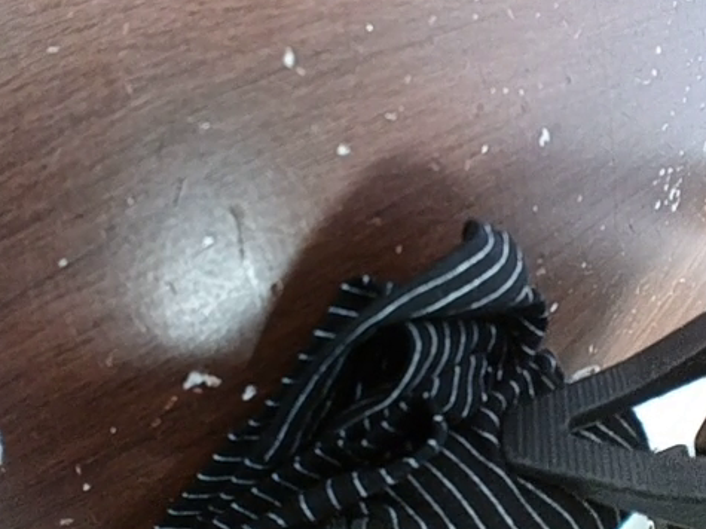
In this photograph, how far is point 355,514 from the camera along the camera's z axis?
0.287ft

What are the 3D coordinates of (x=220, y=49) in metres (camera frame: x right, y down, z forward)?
(-0.021, -0.035, 0.075)

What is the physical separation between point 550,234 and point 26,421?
135mm

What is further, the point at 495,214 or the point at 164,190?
the point at 495,214

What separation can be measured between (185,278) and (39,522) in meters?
0.06

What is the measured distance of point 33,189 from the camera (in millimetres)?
64

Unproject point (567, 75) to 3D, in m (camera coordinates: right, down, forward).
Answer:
(0.060, -0.053, 0.124)

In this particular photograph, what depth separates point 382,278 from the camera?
106mm

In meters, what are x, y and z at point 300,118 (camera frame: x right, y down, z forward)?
(-0.009, -0.026, 0.086)

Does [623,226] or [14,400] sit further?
[623,226]

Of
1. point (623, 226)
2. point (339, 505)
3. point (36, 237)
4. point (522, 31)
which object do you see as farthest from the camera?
point (623, 226)

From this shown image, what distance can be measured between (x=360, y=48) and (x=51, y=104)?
0.182 ft

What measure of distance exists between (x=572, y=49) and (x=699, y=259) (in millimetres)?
169

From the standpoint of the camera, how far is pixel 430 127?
102mm

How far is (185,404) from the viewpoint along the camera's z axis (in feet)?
0.29

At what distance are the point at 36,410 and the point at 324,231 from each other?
63 millimetres

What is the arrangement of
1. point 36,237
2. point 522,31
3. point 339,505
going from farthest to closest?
point 522,31, point 339,505, point 36,237

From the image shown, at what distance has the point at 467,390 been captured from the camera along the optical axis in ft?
0.33

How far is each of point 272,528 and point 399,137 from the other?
82 millimetres

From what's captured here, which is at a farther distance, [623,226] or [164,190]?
[623,226]

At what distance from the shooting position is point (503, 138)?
0.379ft

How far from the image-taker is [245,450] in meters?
0.10

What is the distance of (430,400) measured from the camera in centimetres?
9.8
